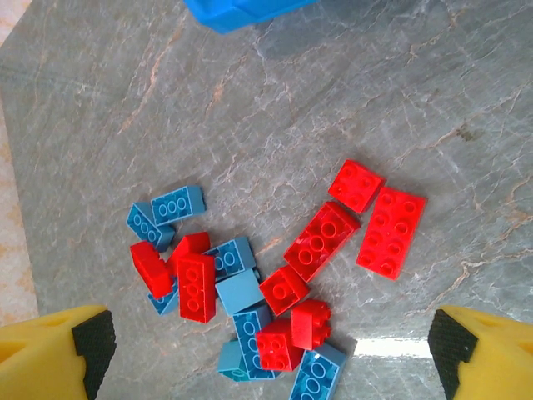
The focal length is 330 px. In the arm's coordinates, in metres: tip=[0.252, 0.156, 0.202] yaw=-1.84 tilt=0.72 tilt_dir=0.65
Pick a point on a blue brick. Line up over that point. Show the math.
Blue brick: pixel (322, 364)
Spot straight below the gripper: (405, 238)
Offset right in the image: about -0.063 m
Offset up in the image: about -0.111 m
Image right, in the arm's axes = (cos(yaw), sin(yaw)) = (cos(-1.84), sin(-1.84)) = (-0.266, -0.964)
Image up, in the arm's axes = (-sin(yaw), cos(yaw)) = (0.964, -0.266)
Move = offset right * image right + offset up * image up = -0.063 * (-0.266, -0.964) + (-0.111) * (0.964, -0.266) = (-0.090, 0.090) m
Target = tip + move = (0.252, 0.156) + (-0.090, 0.090) = (0.162, 0.246) m
Distance to move = sqrt((-0.090)^2 + 0.090^2) = 0.127 m
Lined up before the move (within 0.02 m)? 0.127 >= 0.02, so no
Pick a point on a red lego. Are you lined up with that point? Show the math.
Red lego: pixel (396, 214)
Spot straight below the gripper: (405, 238)
Offset right in the image: about -0.007 m
Offset up in the image: about 0.017 m
Image right, in the arm's axes = (cos(yaw), sin(yaw)) = (cos(-1.84), sin(-1.84)) = (-0.266, -0.964)
Image up, in the arm's axes = (-sin(yaw), cos(yaw)) = (0.964, -0.266)
Move = offset right * image right + offset up * image up = -0.007 * (-0.266, -0.964) + 0.017 * (0.964, -0.266) = (0.018, 0.002) m
Target = tip + move = (0.252, 0.156) + (0.018, 0.002) = (0.270, 0.158) m
Distance to move = sqrt(0.018^2 + 0.002^2) = 0.018 m
Lined up (within 0.02 m)? 0.018 < 0.02, so yes
